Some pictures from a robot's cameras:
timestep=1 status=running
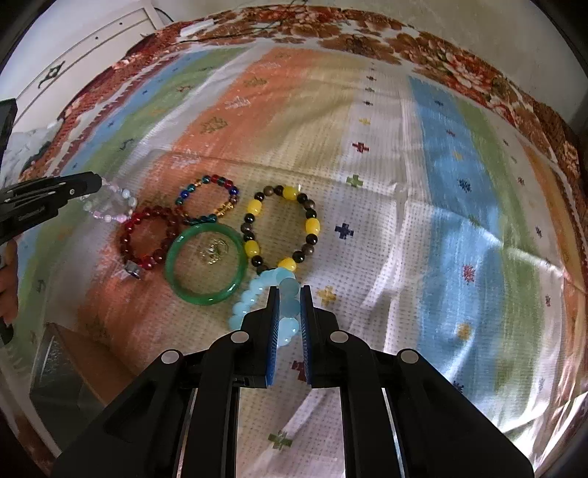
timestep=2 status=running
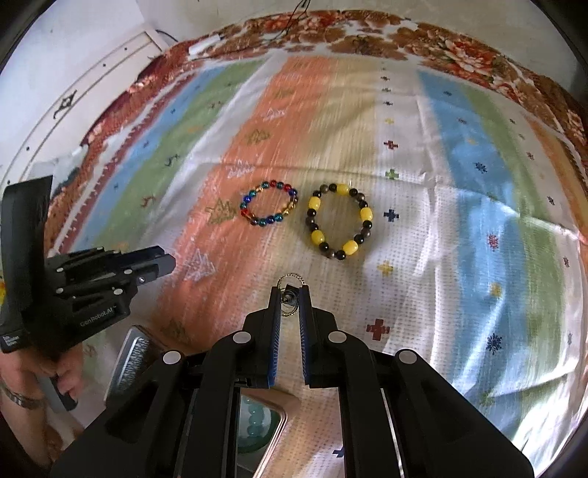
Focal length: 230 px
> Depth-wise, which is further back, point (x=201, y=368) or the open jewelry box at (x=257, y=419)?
the open jewelry box at (x=257, y=419)
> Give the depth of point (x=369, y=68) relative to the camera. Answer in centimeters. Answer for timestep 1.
~35.6 centimetres
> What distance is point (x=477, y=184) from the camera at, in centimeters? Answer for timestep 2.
~21.5 centimetres
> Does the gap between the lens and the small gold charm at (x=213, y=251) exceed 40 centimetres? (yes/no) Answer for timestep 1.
no
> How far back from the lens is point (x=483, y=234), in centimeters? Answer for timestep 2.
~19.2 centimetres
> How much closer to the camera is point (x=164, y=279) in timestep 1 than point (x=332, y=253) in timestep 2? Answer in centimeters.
3.8 centimetres
